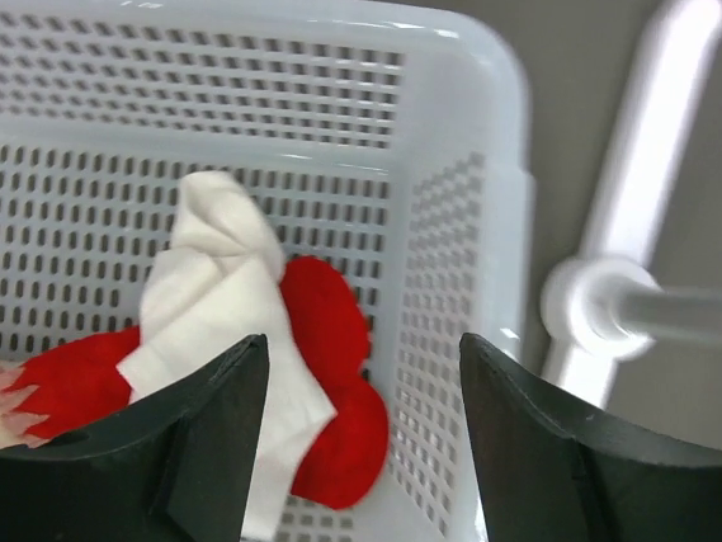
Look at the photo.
what is distance of the surface at (208,31) to the camera
(Unit: centimetres)
20.7
i need the depth for the surface at (4,19)
(Unit: centimetres)
21.7
From where the camera is, is the surface at (340,123) the more distant one compared to the surface at (548,169)? Reply YES or NO.
NO
